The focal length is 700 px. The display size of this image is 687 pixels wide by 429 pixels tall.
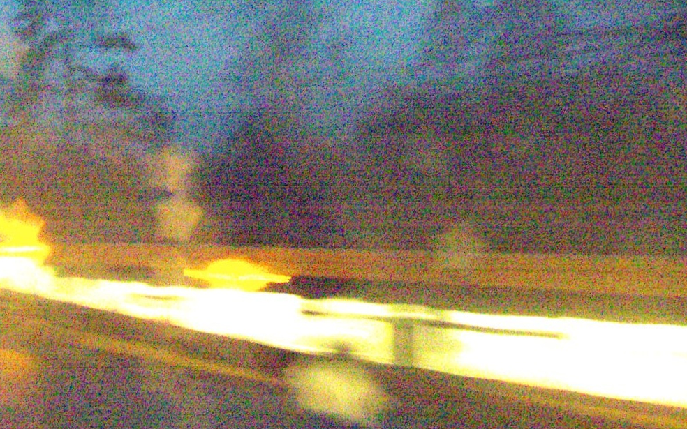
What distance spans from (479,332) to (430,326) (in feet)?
2.64

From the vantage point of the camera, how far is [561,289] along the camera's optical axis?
433 inches

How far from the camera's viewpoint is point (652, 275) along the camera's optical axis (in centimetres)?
1045

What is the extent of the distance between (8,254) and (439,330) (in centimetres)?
1330

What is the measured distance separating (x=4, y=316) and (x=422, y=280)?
1321cm

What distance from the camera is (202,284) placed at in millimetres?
14922

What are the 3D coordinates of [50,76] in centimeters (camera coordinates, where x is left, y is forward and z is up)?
(2123, 4795, 983)

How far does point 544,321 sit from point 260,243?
5605 millimetres

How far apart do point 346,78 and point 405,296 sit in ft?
77.0

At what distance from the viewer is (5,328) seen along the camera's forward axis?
62.6ft

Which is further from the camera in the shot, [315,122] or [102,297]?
[315,122]

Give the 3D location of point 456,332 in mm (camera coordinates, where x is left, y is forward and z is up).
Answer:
(-1776, 11747, -1847)

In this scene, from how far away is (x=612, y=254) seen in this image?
35.3ft

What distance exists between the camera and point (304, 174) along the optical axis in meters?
29.4

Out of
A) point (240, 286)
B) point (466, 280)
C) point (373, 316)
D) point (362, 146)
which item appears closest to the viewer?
point (466, 280)

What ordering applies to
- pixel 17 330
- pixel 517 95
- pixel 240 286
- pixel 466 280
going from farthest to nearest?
pixel 517 95 > pixel 17 330 > pixel 240 286 > pixel 466 280

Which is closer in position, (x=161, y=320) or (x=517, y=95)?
(x=161, y=320)

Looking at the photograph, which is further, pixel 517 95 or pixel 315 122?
pixel 517 95

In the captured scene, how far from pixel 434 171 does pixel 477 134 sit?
3375 millimetres

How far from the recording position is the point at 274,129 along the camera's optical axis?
1256 inches

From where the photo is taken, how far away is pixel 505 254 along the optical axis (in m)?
11.6

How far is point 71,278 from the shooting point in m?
17.6

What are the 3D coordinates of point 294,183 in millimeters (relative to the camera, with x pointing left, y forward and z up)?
(2192, 30439, 1304)
